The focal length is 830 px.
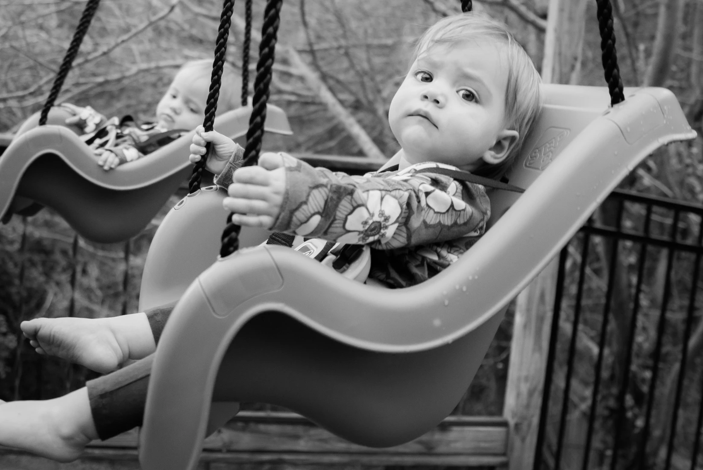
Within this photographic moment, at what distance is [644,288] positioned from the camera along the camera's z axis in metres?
6.49

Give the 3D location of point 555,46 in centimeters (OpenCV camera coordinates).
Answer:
(63, -58, 259)

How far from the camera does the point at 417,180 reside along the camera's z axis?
1.23 metres

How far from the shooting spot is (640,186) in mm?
5905

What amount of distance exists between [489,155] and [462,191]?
0.10 meters

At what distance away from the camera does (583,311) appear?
245 inches

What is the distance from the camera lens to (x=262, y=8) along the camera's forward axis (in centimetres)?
565

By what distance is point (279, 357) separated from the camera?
105 cm

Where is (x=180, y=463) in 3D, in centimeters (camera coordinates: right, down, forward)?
(-20, 26, 95)

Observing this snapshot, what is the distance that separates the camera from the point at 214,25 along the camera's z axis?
5.54 m

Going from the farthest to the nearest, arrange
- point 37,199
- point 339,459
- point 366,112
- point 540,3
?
1. point 366,112
2. point 540,3
3. point 339,459
4. point 37,199

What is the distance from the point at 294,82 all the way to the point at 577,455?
372 cm

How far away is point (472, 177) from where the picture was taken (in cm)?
130

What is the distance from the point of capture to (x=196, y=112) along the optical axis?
2.46 metres

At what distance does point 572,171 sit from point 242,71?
3.43ft

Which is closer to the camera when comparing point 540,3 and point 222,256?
point 222,256

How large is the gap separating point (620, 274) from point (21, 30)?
3917mm

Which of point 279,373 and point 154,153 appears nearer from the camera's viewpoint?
point 279,373

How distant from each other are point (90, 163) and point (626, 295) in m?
4.27

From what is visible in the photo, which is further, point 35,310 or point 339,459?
point 35,310

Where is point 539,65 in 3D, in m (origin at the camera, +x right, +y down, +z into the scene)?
(1.21, -1.09, 5.38)

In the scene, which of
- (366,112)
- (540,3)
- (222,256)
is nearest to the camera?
(222,256)

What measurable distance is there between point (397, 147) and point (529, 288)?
118 inches
